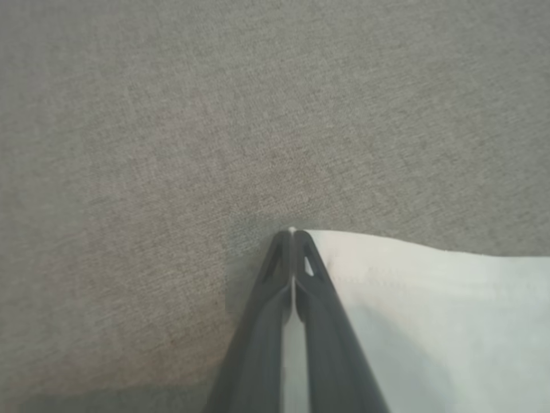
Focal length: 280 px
(1) What's the distance between the point at (17,326) and the white fabric seen at (476,320)?
Solution: The actual distance between the point at (17,326) and the white fabric seen at (476,320) is close to 160mm.
(2) How much extra distance from the camera does the point at (364,23) have compared with the white fabric seen at (476,320)?
Solution: The extra depth of the point at (364,23) over the white fabric seen at (476,320) is 39mm.
(3) Determine whether the point at (17,326) is located at a distance greater than 230mm from the camera. True or false?
Solution: False
(4) How far away does the point at (549,28) sit from the point where this was shot?
Solution: The point at (549,28) lies at roughly 146mm from the camera.
